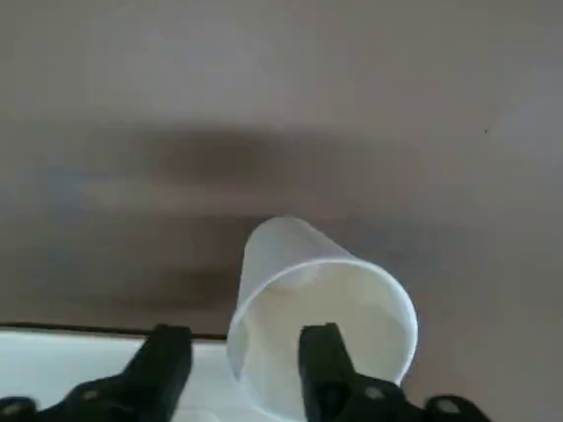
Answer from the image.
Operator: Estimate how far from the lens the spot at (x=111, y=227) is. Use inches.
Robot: It's roughly 9.1 in from the lens.
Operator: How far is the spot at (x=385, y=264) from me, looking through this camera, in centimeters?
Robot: It's 26.6 cm away.
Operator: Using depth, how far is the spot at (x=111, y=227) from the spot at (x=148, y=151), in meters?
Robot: About 0.053 m apart.
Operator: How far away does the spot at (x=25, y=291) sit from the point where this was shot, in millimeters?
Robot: Somewhere near 232 mm.
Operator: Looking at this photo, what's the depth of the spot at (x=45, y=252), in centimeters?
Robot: I'd say 22.8 cm.
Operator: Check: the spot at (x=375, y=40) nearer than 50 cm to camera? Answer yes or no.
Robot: yes
